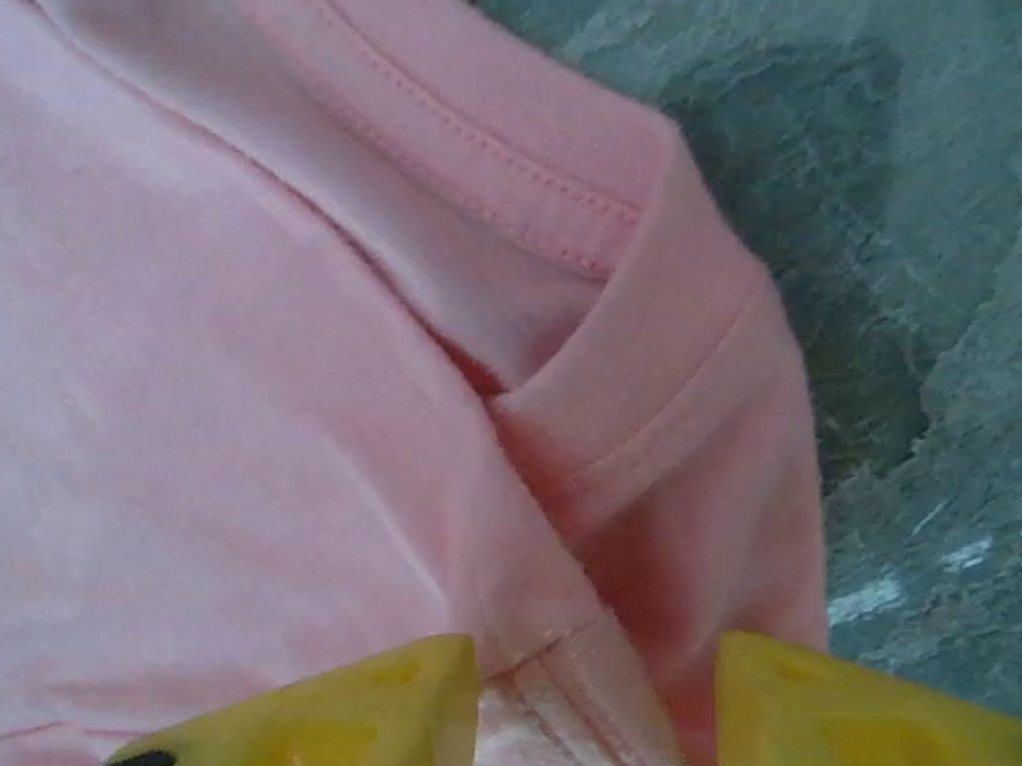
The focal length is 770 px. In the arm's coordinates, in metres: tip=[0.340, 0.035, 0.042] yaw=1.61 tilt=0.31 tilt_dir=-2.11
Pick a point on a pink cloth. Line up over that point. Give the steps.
Pink cloth: at (374, 339)
Where the gripper would land: (600, 655)
Offset right in the picture: about -0.038 m
Offset up in the picture: about 0.036 m
Picture right, in the arm's axes = (cos(yaw), sin(yaw)) = (cos(1.61), sin(1.61)) = (-0.039, 0.999)
Picture up, in the arm's axes = (-sin(yaw), cos(yaw)) = (-0.999, -0.039)
Move = offset right * picture right + offset up * picture up = -0.038 * (-0.039, 0.999) + 0.036 * (-0.999, -0.039) = (-0.034, -0.039) m
New position = tip + move = (0.340, 0.035) + (-0.034, -0.039) = (0.306, -0.004) m
Length of the move = sqrt((-0.034)^2 + (-0.039)^2) = 0.052 m
Lined up already (within 0.02 m)? 0.052 >= 0.02, so no
